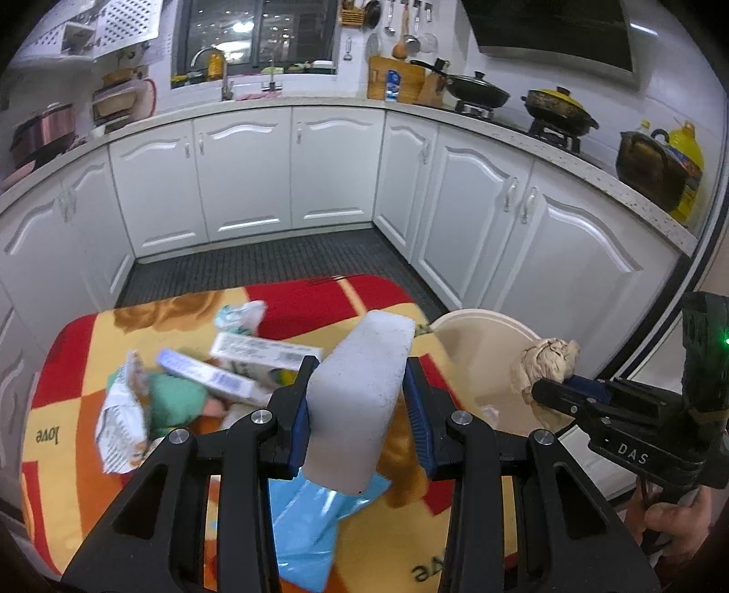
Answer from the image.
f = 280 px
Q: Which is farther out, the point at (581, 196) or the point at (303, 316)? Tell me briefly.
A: The point at (581, 196) is deeper.
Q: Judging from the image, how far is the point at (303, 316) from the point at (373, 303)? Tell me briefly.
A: ~92 millimeters
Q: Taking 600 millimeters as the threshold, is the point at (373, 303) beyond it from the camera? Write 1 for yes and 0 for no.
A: 0
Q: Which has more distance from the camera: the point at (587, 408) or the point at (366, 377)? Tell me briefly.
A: The point at (587, 408) lies farther out.
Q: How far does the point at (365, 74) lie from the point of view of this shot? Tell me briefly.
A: Maybe 1410 millimeters.
